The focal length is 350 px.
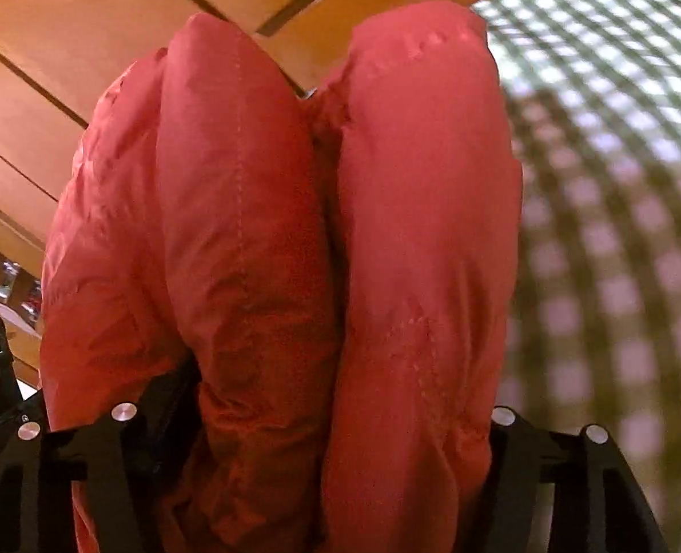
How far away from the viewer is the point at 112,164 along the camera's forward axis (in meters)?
0.097

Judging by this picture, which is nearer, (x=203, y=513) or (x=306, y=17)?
(x=203, y=513)

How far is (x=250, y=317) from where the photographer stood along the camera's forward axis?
0.079 metres

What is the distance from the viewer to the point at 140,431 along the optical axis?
0.066 metres

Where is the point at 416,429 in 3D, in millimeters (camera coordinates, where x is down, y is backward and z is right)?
(30, -63, 15)

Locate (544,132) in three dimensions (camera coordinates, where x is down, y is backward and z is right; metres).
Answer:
(-0.090, -0.187, 0.135)

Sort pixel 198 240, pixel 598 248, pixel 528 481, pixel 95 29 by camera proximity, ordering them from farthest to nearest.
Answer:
pixel 95 29
pixel 598 248
pixel 198 240
pixel 528 481

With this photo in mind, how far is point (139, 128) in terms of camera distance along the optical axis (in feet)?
0.320

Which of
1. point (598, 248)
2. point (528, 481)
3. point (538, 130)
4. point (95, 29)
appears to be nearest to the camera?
point (528, 481)

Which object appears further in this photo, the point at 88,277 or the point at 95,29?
the point at 95,29

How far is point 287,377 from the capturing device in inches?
3.11

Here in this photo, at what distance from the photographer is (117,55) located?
0.466 meters

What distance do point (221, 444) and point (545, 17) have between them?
43.1 cm

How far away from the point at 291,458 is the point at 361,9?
54.3cm

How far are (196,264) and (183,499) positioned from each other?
0.206 feet

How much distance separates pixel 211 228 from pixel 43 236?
1532 millimetres

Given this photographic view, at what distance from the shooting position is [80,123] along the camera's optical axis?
596 mm

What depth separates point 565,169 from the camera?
0.542ft

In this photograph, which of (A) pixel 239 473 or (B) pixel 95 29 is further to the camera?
(B) pixel 95 29

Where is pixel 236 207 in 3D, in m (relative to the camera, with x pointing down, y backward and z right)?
(-0.016, -0.079, -0.024)

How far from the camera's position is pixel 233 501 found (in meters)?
0.071

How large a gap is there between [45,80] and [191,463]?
35.06 inches

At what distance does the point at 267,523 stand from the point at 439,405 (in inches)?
2.03
